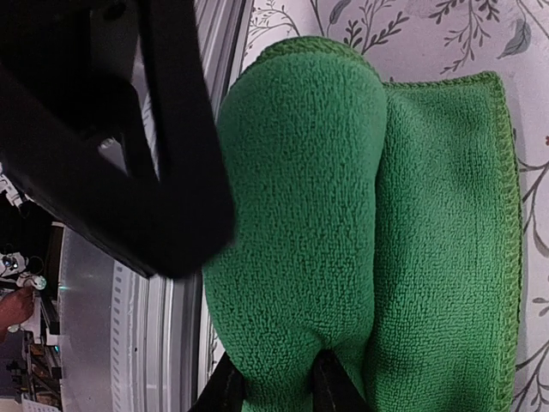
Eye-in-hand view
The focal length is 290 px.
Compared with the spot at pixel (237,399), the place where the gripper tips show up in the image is higher.
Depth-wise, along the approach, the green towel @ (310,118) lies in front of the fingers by 1 cm.
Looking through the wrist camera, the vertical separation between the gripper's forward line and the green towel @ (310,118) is 8 cm up.
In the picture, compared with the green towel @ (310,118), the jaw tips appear lower.
